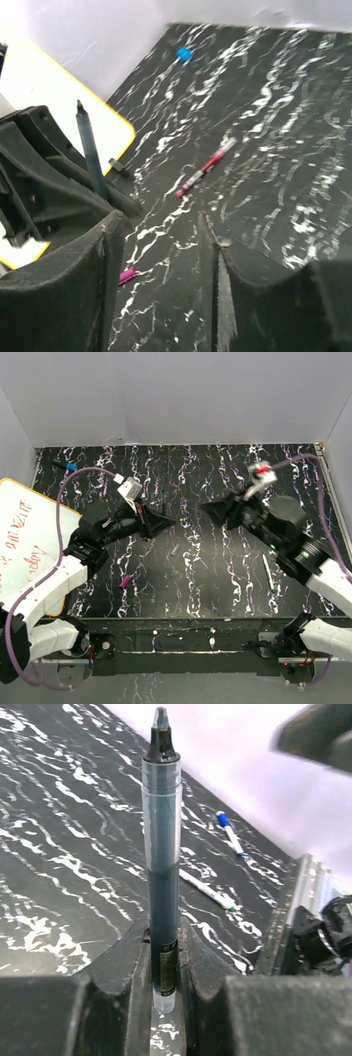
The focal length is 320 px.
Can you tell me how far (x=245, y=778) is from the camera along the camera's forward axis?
0.712 meters

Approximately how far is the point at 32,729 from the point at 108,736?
0.153m

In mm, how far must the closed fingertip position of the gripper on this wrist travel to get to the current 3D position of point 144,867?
347

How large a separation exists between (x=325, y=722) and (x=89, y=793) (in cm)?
42.0

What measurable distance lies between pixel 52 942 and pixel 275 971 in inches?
13.28

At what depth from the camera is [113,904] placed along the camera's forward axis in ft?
1.402

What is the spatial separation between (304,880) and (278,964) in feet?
0.835

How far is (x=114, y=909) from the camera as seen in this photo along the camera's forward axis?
42.3 cm

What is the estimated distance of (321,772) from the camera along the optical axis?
2.111 feet

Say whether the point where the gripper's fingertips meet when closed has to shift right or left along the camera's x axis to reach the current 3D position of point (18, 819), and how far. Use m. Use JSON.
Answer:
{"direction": "left", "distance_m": 0.209}

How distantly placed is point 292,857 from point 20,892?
617mm

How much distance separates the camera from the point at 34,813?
17.57 inches

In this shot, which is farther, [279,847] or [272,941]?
[279,847]

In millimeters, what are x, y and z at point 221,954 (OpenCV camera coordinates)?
(68, 110, 470)

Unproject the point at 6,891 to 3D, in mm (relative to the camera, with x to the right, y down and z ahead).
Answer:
(-198, 13, 364)

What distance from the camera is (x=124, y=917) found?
424 millimetres

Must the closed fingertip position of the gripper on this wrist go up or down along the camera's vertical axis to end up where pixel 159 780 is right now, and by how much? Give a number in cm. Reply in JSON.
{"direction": "up", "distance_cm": 4.2}

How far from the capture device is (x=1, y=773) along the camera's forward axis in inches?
18.05

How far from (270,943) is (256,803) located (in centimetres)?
34.7

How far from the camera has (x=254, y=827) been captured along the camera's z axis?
2.375 feet

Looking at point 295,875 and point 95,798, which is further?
point 295,875

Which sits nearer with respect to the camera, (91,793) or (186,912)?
(186,912)

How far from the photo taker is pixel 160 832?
0.267ft

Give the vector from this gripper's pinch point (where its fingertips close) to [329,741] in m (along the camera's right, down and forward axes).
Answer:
(0.092, -0.097, 0.031)

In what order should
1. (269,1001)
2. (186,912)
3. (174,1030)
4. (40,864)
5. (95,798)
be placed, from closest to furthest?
(269,1001)
(174,1030)
(40,864)
(186,912)
(95,798)

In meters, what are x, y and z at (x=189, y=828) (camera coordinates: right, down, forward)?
(0.026, -0.096, 0.603)

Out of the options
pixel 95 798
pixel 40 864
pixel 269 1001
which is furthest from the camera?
pixel 95 798
